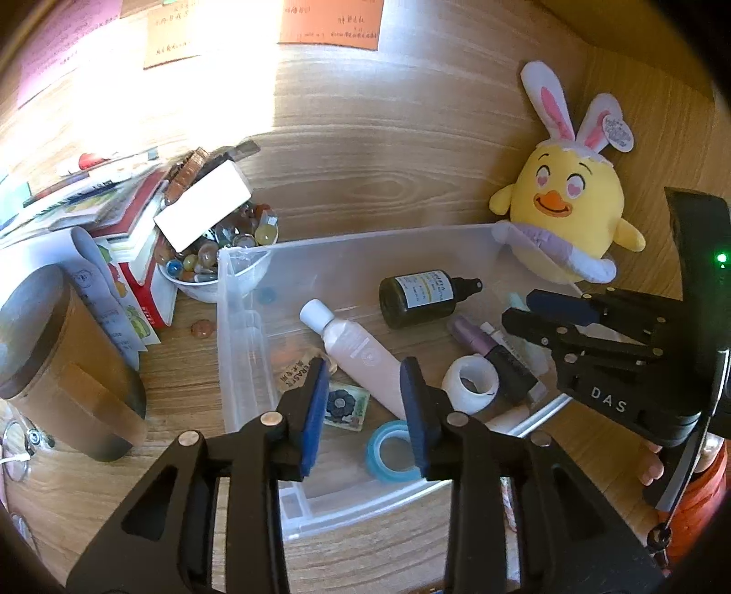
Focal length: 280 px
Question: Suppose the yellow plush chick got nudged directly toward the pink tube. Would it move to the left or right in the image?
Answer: left

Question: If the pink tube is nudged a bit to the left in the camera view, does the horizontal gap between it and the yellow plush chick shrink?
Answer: no

